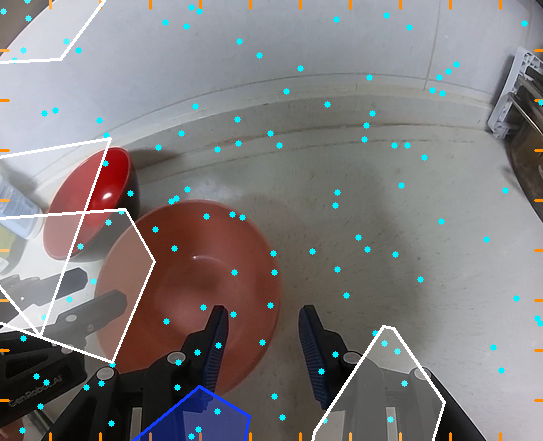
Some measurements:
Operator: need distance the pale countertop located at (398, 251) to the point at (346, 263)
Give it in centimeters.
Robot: roughly 4.6 cm
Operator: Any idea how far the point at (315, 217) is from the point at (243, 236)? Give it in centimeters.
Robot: roughly 7.6 cm
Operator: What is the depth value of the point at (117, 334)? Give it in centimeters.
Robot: roughly 12.5 cm
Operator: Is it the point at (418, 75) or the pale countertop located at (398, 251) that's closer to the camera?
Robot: the pale countertop located at (398, 251)
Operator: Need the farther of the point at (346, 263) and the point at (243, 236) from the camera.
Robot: the point at (346, 263)
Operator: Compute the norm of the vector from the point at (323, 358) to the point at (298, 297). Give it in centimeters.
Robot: roughly 9.3 cm
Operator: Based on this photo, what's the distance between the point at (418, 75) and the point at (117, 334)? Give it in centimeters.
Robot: roughly 37.5 cm
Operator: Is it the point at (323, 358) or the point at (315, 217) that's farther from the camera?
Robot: the point at (315, 217)
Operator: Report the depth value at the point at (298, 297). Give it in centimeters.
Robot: roughly 16.7 cm
